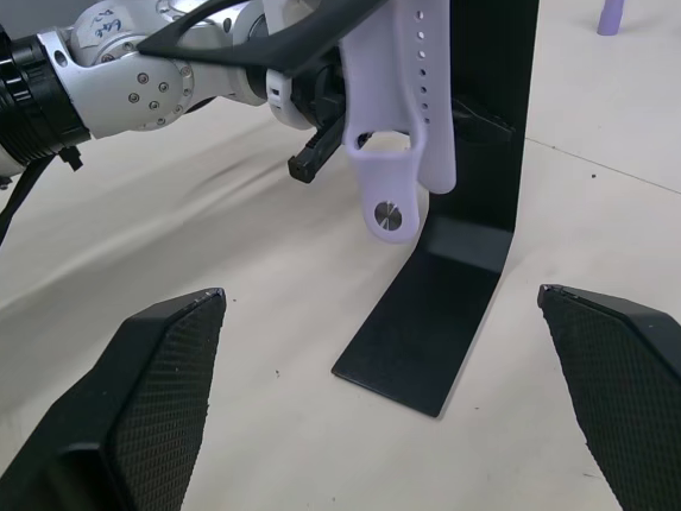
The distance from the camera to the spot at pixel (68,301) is 0.291 m.
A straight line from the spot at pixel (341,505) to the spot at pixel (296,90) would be 0.197 m long.
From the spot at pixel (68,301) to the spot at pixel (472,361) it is 0.246 m.
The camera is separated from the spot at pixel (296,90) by 0.245 m.
